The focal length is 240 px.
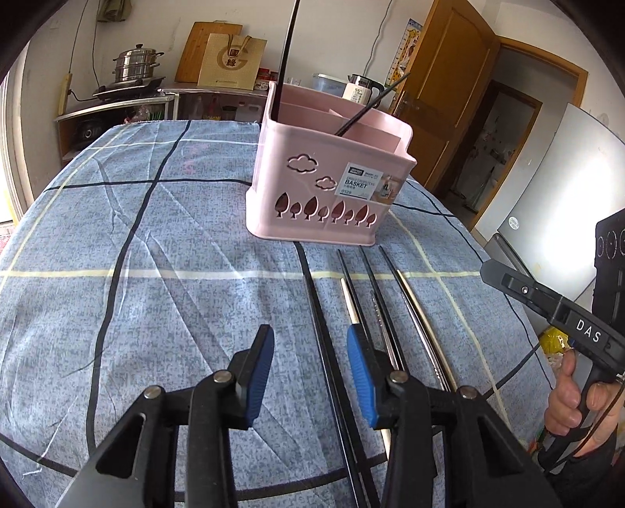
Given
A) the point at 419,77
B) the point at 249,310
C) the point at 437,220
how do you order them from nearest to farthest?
1. the point at 249,310
2. the point at 437,220
3. the point at 419,77

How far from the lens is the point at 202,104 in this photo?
1057 millimetres

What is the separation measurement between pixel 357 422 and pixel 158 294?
6.43 inches

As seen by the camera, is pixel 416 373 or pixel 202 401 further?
pixel 416 373

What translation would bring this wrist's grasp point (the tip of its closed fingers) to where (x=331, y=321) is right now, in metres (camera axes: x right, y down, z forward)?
(0.018, 0.005, 0.051)

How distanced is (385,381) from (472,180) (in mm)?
4041

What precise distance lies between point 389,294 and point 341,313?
0.063 metres

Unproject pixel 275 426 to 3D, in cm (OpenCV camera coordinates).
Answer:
(-1.9, 9.1, 11.7)

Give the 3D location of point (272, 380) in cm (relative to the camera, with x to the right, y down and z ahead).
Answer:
(-2.2, 6.9, 13.7)

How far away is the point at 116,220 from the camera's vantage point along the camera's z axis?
0.596ft

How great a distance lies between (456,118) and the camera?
1.242 metres

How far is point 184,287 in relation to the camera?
16.2 cm

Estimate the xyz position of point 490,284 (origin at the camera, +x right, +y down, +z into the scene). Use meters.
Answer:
(0.130, 0.011, 0.136)

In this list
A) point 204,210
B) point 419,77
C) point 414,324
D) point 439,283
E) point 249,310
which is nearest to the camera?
point 249,310

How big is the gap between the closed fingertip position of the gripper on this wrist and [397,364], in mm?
87

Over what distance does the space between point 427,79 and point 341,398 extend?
1.608 metres

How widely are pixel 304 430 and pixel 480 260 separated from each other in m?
0.390

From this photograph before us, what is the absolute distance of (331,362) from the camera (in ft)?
0.515

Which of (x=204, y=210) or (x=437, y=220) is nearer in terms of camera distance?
(x=204, y=210)

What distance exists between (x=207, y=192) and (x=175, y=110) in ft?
3.315

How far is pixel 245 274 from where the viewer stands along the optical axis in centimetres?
18.8

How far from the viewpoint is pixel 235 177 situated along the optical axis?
28.8cm

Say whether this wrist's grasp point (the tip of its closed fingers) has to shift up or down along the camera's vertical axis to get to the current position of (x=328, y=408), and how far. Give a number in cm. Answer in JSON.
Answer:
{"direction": "down", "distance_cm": 5.3}

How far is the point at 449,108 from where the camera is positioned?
3.796 feet

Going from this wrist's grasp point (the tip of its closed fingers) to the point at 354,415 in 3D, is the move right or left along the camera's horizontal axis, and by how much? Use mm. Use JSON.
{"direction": "right", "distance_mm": 30}

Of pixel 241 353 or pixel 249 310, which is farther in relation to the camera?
pixel 249 310

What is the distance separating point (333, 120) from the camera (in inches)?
7.77
